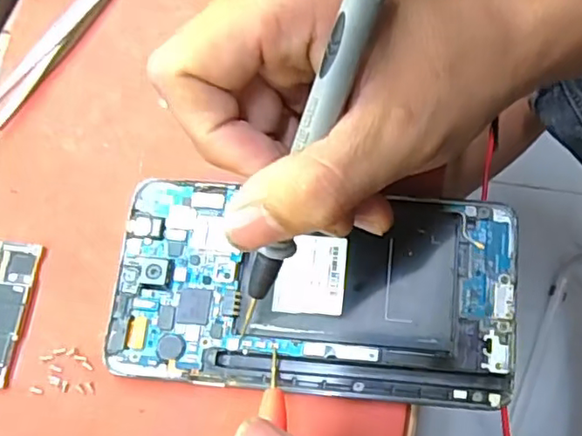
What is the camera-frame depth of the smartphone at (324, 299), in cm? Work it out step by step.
Edge pixels: (115, 282), (515, 314)
True size parallel to the image plane ≈ 15.0 cm
Size in pixels = √((515 − 115)² + (314 − 282)²) = 401 px
Focal length ≈ 600 px
Depth = focal length × true size / size in pixels = 600 × 15.0 / 401 = 22.4 cm
